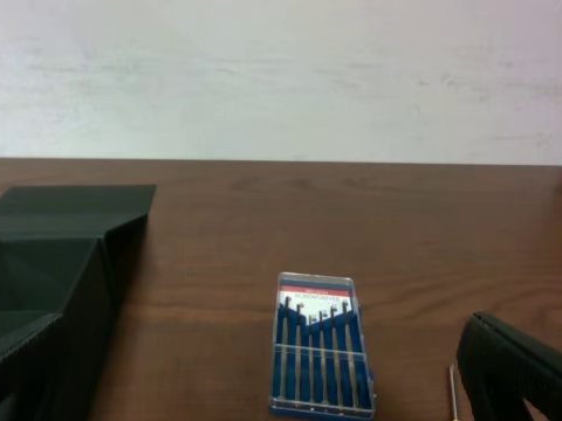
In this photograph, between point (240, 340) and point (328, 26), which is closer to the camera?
point (240, 340)

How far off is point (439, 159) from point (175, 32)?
1.468ft

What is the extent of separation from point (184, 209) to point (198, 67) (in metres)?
0.202

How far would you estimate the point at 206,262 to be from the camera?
0.389 meters

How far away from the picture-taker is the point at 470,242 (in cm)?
45.5

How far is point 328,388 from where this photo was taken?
262mm

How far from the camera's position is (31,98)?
51.5 centimetres

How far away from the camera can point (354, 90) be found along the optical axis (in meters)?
0.556

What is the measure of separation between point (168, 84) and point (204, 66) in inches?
2.31

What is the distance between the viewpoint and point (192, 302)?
1.114ft

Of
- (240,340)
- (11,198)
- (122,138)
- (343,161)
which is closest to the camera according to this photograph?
(240,340)

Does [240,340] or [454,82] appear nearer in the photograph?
[240,340]

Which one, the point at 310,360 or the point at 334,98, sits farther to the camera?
the point at 334,98

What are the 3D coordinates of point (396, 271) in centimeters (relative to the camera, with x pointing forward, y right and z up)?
(40.0, 11.7, -6.3)

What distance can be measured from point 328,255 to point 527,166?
0.452m

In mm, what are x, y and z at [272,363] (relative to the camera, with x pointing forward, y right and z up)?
(283, -7, -113)

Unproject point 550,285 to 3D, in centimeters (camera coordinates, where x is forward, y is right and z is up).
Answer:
(40.0, 26.7, -7.5)

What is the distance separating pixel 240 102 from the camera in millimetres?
548

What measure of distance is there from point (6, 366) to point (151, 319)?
271mm

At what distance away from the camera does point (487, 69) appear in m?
0.562

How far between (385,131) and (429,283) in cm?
28.4

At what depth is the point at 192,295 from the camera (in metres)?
0.347

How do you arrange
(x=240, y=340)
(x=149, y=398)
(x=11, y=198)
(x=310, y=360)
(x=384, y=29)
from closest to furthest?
(x=149, y=398), (x=310, y=360), (x=240, y=340), (x=11, y=198), (x=384, y=29)
